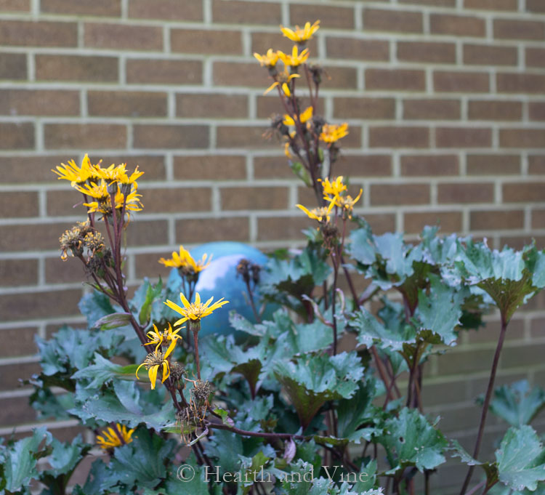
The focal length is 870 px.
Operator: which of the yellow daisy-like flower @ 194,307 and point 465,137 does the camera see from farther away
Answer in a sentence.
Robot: Point 465,137 is the farther one.
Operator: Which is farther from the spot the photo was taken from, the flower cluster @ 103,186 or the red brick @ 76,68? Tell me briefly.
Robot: The red brick, I'd say.
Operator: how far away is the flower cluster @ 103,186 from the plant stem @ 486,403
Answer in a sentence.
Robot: That's roughly 2.4 feet.
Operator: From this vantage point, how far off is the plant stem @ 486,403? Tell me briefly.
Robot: Approximately 4.8 feet.
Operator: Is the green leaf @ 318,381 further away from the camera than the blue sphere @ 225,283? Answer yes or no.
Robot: no
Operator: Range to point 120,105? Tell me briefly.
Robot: 7.2 feet from the camera.
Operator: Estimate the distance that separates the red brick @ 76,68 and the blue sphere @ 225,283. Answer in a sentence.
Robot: It comes to 2.7 feet.
